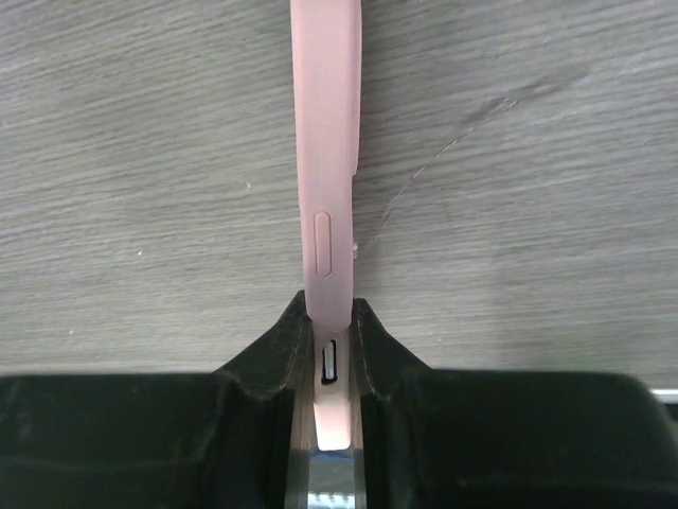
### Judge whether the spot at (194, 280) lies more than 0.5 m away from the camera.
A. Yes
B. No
B

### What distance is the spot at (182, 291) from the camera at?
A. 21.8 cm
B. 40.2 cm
A

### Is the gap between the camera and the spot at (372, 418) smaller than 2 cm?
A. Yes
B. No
B

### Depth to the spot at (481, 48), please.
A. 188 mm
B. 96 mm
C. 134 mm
C

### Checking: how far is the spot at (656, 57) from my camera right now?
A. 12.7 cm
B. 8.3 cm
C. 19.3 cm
A

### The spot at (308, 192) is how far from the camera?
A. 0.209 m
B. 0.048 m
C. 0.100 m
C

